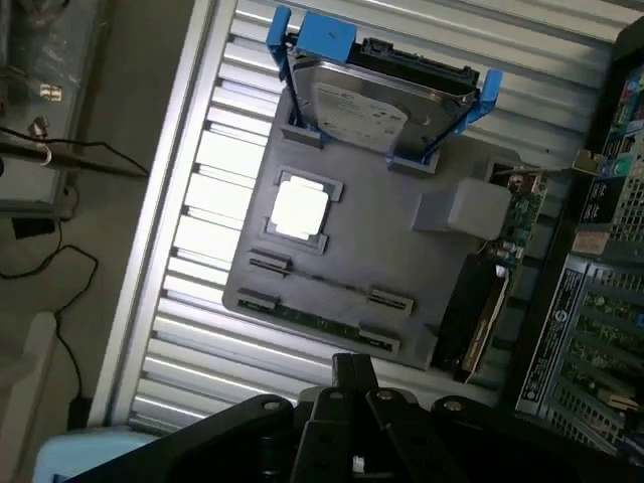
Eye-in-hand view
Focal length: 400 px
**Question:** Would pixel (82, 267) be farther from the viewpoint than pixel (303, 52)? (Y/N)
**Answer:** Y

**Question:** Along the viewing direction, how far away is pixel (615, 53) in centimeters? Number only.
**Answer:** 32.5

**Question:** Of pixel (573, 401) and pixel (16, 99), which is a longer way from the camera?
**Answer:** pixel (16, 99)

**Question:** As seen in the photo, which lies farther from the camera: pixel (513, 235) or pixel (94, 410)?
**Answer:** pixel (94, 410)

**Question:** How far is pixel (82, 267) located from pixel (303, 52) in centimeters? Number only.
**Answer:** 126.2

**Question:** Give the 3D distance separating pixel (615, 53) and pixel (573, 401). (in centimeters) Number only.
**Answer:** 28.6

